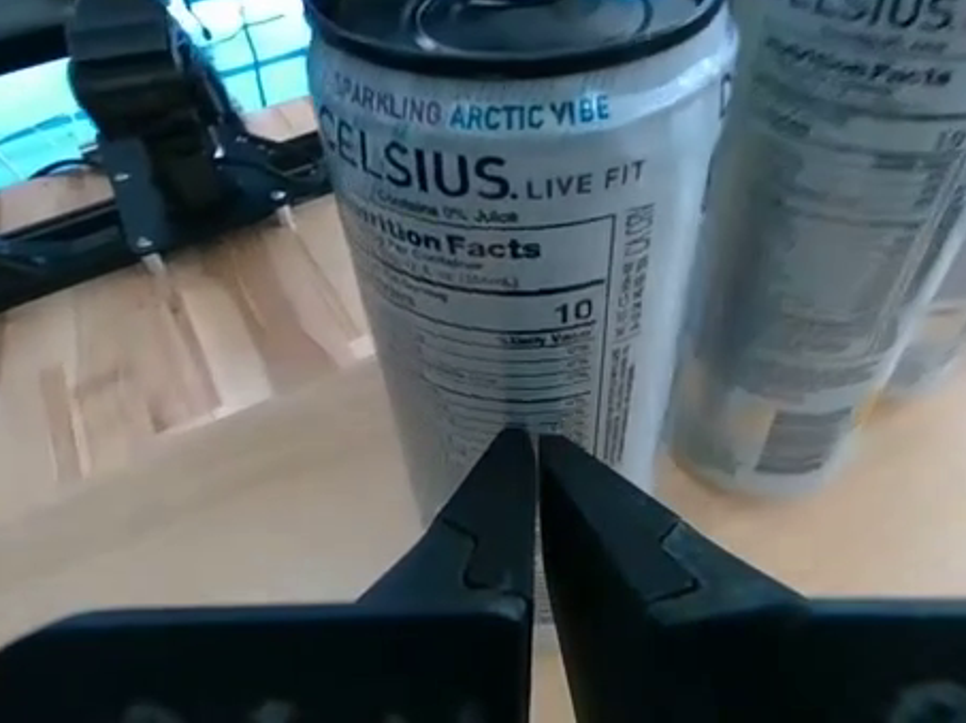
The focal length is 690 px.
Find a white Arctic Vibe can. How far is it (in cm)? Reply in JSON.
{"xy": [514, 210], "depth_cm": 8.0}
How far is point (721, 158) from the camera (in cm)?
14.5
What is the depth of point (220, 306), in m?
0.505
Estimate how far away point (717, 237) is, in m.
0.155
